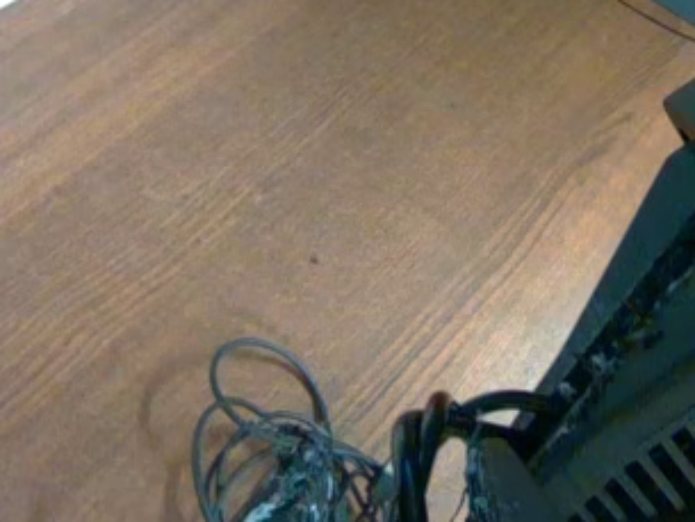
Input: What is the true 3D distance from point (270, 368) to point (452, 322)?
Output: 0.125 metres.
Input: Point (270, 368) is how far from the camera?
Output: 0.469 metres.
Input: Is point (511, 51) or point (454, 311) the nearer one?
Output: Point (454, 311).
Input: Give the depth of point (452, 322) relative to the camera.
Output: 0.502 metres.
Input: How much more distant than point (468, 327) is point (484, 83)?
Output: 0.104 metres.
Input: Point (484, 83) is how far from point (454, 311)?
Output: 0.212 metres.
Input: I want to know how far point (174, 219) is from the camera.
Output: 0.506 metres.
